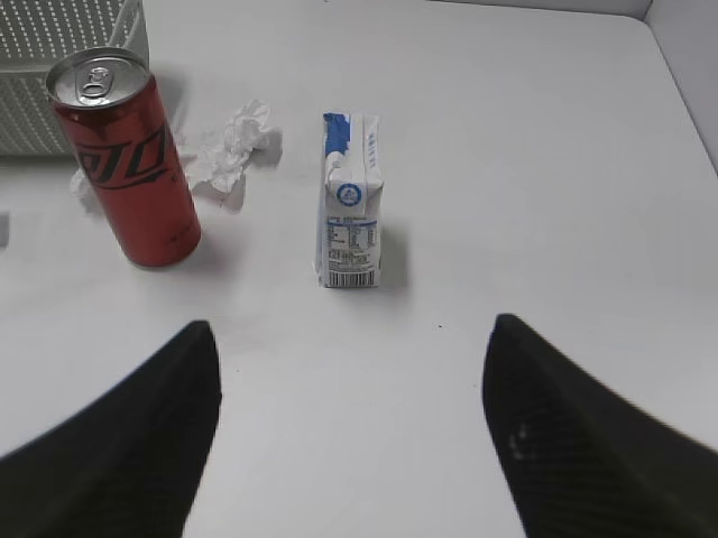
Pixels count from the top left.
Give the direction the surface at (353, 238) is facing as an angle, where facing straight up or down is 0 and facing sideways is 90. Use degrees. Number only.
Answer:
90
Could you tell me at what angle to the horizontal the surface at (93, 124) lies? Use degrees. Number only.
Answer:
86
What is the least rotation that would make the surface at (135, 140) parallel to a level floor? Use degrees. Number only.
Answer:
89
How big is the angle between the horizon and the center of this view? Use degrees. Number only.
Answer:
53
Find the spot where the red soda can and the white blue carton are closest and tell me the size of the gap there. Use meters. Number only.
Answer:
0.09
